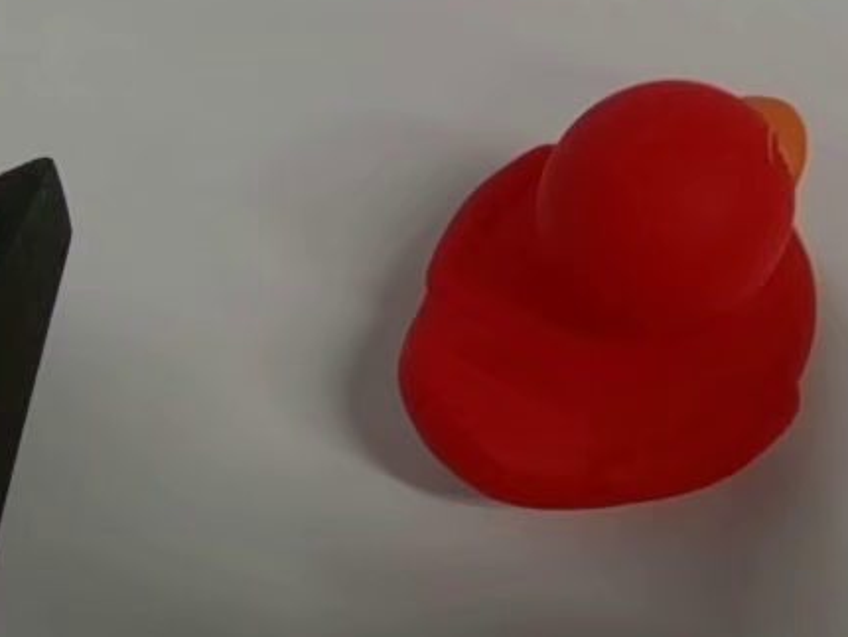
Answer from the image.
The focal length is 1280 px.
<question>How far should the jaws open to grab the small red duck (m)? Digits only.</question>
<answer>0.045</answer>
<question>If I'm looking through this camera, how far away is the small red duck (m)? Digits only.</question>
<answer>0.141</answer>
